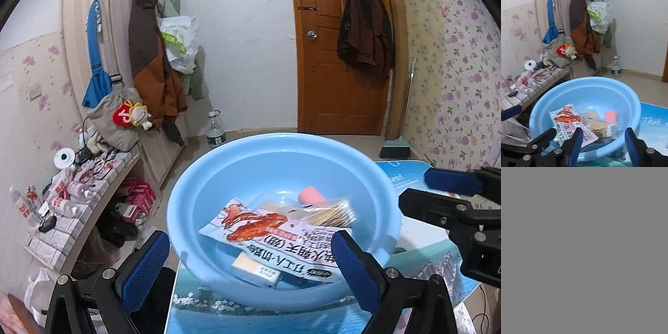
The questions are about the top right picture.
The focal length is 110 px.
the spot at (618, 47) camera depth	150 cm
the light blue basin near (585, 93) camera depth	34 cm
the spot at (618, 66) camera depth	155 cm
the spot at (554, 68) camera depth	112 cm
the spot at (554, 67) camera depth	114 cm
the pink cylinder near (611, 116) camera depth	27 cm
